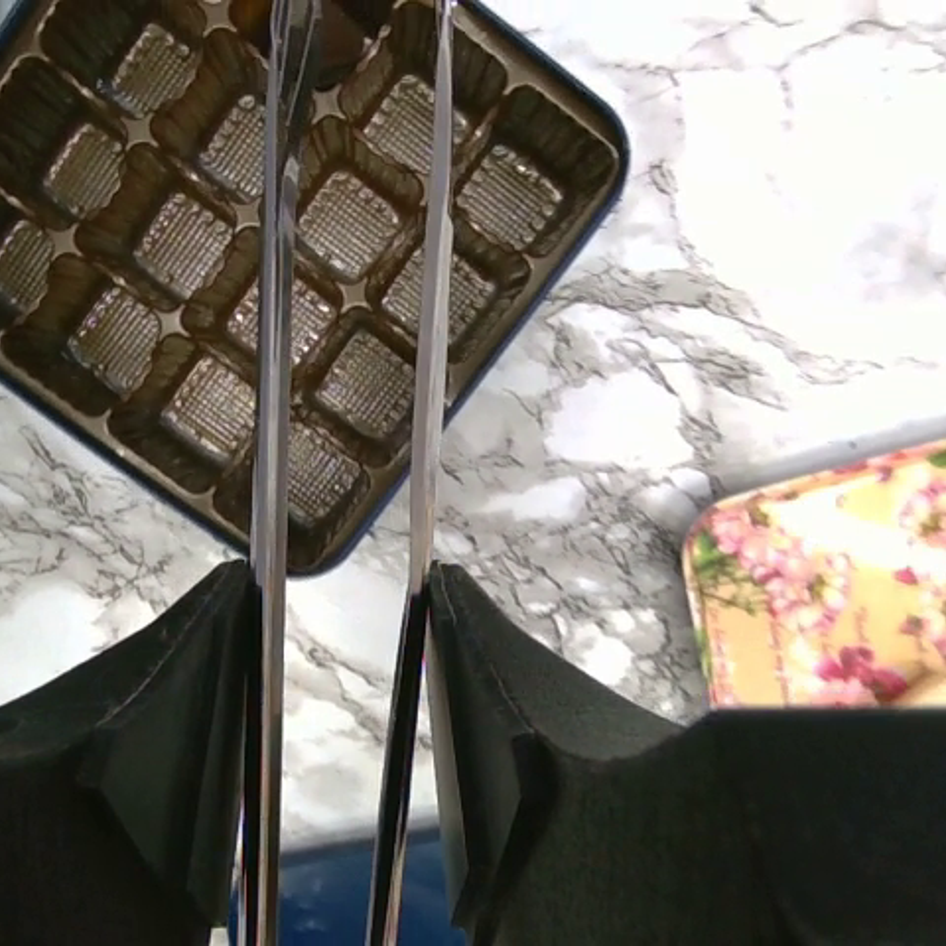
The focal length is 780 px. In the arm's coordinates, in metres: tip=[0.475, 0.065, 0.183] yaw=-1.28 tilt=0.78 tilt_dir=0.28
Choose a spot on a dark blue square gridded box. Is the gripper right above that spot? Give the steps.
Dark blue square gridded box: pixel (69, 123)
Spot straight below the gripper: (352, 508)
Gap right in the picture ≈ -0.102 m
Gap up in the picture ≈ 0.136 m
Picture right, in the arm's axes = (cos(yaw), sin(yaw)) = (cos(-1.28), sin(-1.28)) = (0.287, -0.958)
Picture up, in the arm's axes = (-sin(yaw), cos(yaw)) = (0.958, 0.287)
Move = gap right * picture right + gap up * picture up = -0.102 * (0.287, -0.958) + 0.136 * (0.958, 0.287) = (0.101, 0.137) m
Target = tip + move = (0.475, 0.065) + (0.101, 0.137) = (0.576, 0.202) m
Length of the move = sqrt(0.101^2 + 0.137^2) = 0.170 m
Lined up (within 0.02 m)? 0.170 >= 0.02, so no
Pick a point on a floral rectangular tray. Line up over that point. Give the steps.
Floral rectangular tray: pixel (846, 586)
Spot straight below the gripper: (352, 508)
Gap right in the picture ≈ 0.200 m
Gap up in the picture ≈ -0.038 m
Picture right, in the arm's axes = (cos(yaw), sin(yaw)) = (cos(-1.28), sin(-1.28)) = (0.287, -0.958)
Picture up, in the arm's axes = (-sin(yaw), cos(yaw)) = (0.958, 0.287)
Move = gap right * picture right + gap up * picture up = 0.200 * (0.287, -0.958) + (-0.038) * (0.958, 0.287) = (0.021, -0.203) m
Target = tip + move = (0.475, 0.065) + (0.021, -0.203) = (0.496, -0.138) m
Length of the move = sqrt(0.021^2 + (-0.203)^2) = 0.204 m
Lined up to begin with (within 0.02 m)? 0.204 >= 0.02, so no
